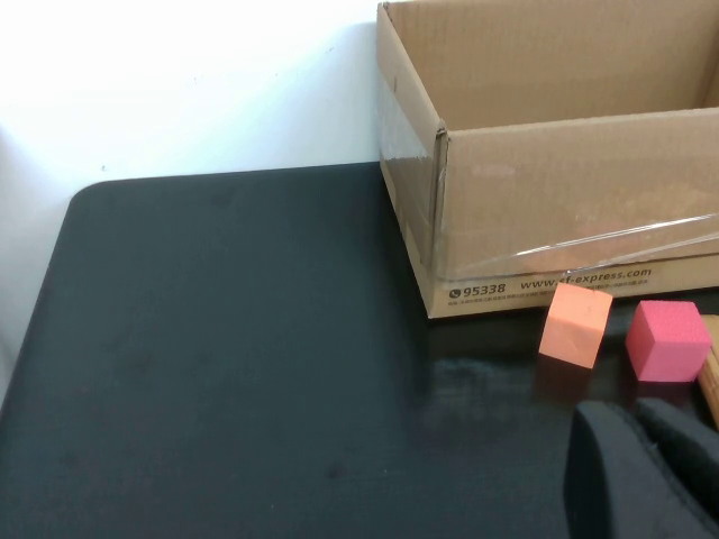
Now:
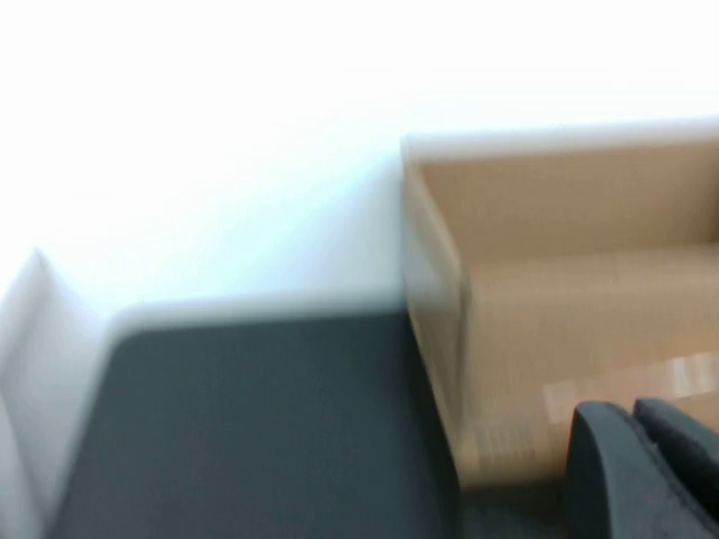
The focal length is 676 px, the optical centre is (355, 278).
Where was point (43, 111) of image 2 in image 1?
out of view
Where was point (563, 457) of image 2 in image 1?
[539, 303]
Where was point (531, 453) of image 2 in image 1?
[508, 299]
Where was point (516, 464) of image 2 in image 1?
[491, 311]
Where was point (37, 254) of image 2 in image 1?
out of view
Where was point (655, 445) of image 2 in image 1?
on the gripper
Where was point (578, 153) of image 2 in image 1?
out of view
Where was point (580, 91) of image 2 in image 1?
out of view
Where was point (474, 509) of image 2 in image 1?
[449, 354]
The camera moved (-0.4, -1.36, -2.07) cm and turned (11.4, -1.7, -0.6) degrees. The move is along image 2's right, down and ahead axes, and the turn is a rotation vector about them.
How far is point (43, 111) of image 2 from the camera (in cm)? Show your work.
Match in image 1: out of view, so can't triangulate
Depth by eye: about 54.5 cm
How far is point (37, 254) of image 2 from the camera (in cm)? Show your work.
Match in image 1: out of view, so can't triangulate
Depth by eye: about 60.2 cm
